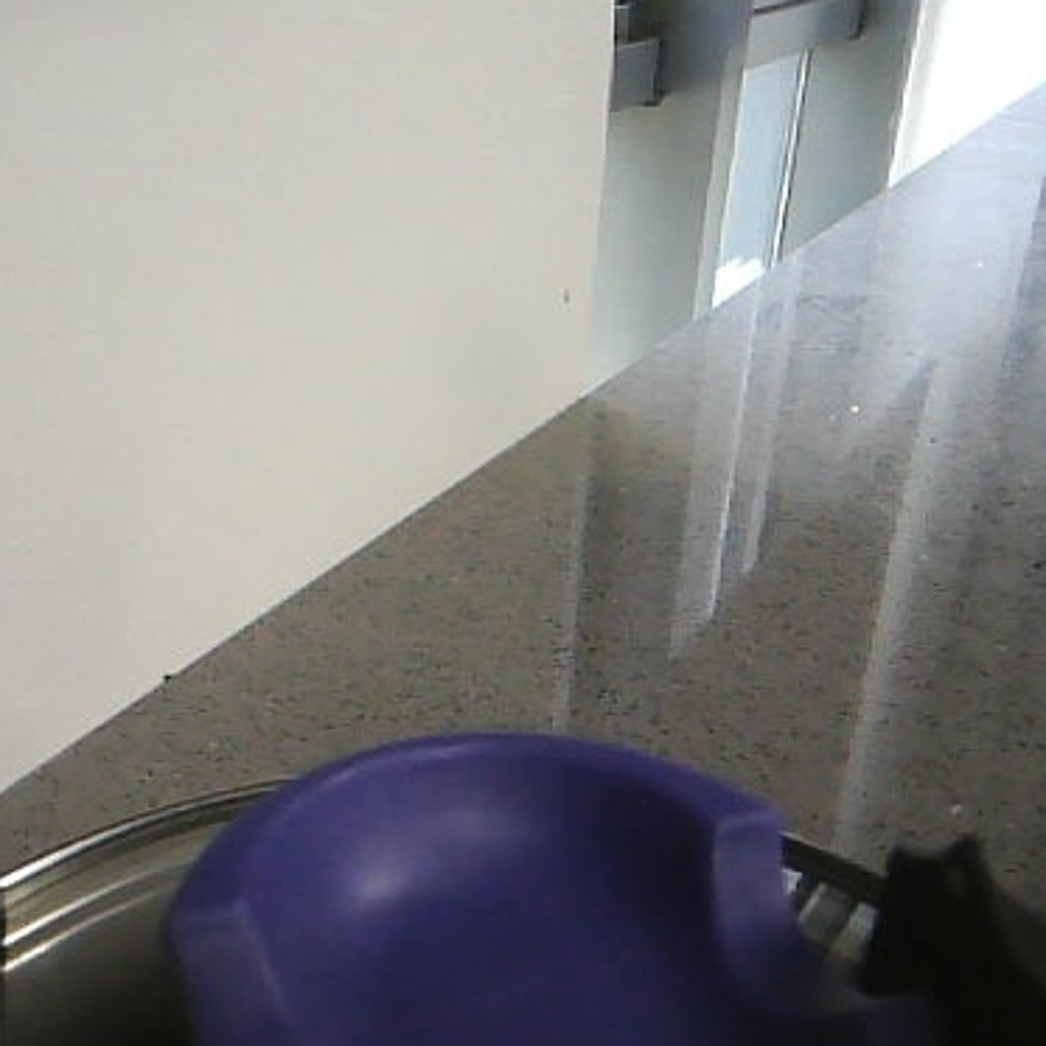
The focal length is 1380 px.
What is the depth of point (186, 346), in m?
0.45
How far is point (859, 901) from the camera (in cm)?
19.5
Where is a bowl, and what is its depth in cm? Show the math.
Pixel: (525, 1024)
Edges: (189, 1005), (924, 1005)
Apparent size = 924 - 189 = 735 px
Physical size ≈ 5.3 cm
Depth = focal length · physical size / apparent size = 1380 · 5.3 / 735 = 10.0 cm
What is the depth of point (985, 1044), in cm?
8.9
